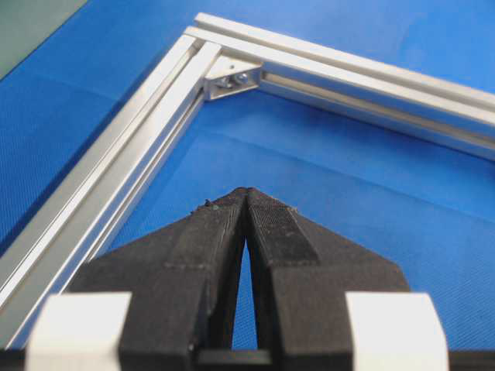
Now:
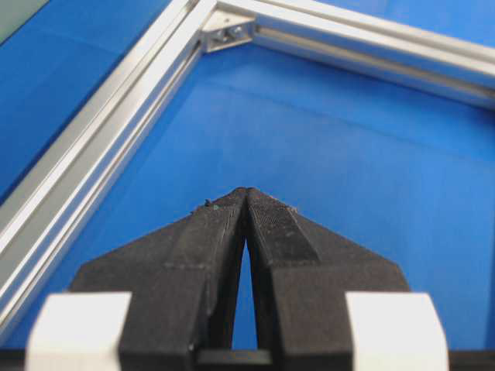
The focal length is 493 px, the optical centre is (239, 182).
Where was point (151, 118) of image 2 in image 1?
[149, 174]
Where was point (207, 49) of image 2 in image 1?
[211, 97]
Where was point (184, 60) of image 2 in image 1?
[187, 108]
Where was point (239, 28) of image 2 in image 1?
[245, 74]
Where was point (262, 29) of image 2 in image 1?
[268, 76]
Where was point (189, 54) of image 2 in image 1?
[191, 102]
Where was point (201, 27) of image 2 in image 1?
[205, 73]
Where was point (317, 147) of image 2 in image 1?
[326, 207]
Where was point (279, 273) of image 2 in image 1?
on the gripper
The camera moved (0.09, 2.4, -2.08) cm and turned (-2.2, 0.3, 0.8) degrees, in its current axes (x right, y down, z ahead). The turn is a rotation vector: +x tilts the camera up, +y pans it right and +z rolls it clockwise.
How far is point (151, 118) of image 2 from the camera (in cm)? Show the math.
In image 1: (149, 174)
Lens distortion: small
Without the rotation = (149, 174) rotated by (2.2, -0.3, -0.8) degrees = (146, 156)
Parallax in y = 156 - 118 = 38 px
Pixels from centre = 156 - 182 = -26 px
Depth = (focal length * move down - pixels from centre * move ahead) / parallax = (493 * 2.4 - (-26) * (-2.08)) / 38 = (1183.2 - 54.08) / 38 = 1129.12 / 38 = 29.7 cm
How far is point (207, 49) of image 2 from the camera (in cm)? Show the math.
In image 1: (211, 97)
Lens distortion: small
Without the rotation = (211, 97) rotated by (2.2, -0.3, -0.8) degrees = (207, 78)
Parallax in y = 78 - 49 = 29 px
Pixels from centre = 78 - 182 = -104 px
Depth = (focal length * move down - pixels from centre * move ahead) / parallax = (493 * 2.4 - (-104) * (-2.08)) / 29 = (1183.2 - 216.32) / 29 = 966.88 / 29 = 33.3 cm
